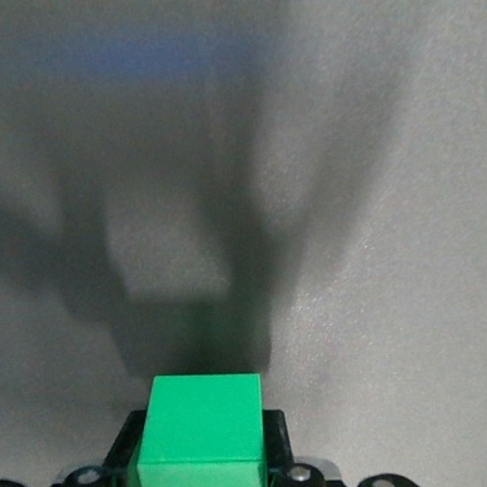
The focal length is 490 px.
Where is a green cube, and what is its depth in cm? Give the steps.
Pixel: (202, 452)
Endpoints: (139, 457), (263, 454)
Size in the image = sqrt((263 - 139)**2 + (457 - 454)**2) = 124 px
Actual size ~ 3.3 cm
Distance = focal length * actual size / size in the image = 490 * 3.3 / 124 = 13.0 cm
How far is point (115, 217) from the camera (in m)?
0.14
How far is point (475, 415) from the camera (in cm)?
18.6
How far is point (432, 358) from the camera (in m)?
0.17
